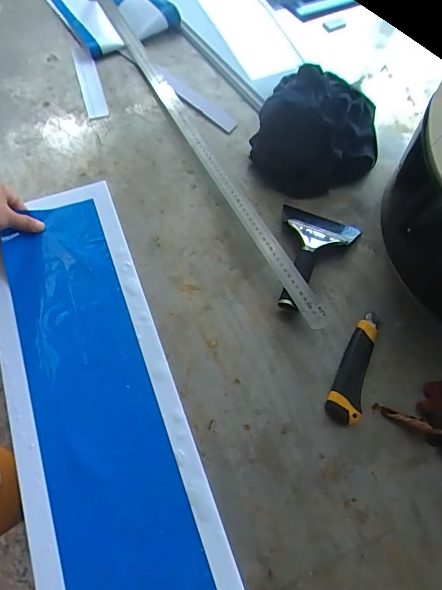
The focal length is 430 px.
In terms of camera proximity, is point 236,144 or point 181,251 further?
point 236,144

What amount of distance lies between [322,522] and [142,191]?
52.7cm

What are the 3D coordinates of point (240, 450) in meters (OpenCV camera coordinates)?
(0.023, 0.184, 0.507)

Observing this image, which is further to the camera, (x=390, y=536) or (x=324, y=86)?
(x=324, y=86)

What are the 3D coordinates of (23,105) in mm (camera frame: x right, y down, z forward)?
(-347, -333, 751)

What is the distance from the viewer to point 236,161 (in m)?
0.718

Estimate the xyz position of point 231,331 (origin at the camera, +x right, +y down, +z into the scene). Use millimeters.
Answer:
(15, 50, 580)

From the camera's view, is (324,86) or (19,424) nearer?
(19,424)

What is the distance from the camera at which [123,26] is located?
0.850 m

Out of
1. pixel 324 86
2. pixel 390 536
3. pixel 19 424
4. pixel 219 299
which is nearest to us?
pixel 390 536

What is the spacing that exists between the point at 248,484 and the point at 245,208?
0.379m

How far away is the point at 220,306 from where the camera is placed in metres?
0.596

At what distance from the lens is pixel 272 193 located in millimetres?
698

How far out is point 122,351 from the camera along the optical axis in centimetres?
54.6

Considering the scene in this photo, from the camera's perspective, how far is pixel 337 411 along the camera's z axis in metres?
0.529

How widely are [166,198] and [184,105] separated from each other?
22.0 cm

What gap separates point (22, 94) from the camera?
75.7cm

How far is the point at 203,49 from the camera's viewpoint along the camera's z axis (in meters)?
0.850

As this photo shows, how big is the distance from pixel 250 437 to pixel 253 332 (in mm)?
138

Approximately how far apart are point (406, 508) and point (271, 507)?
152 millimetres

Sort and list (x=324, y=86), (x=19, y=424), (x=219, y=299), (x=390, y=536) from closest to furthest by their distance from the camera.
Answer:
(x=390, y=536), (x=19, y=424), (x=219, y=299), (x=324, y=86)

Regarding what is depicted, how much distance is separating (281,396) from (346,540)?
6.63 inches

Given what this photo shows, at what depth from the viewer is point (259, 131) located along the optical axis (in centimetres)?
70.9
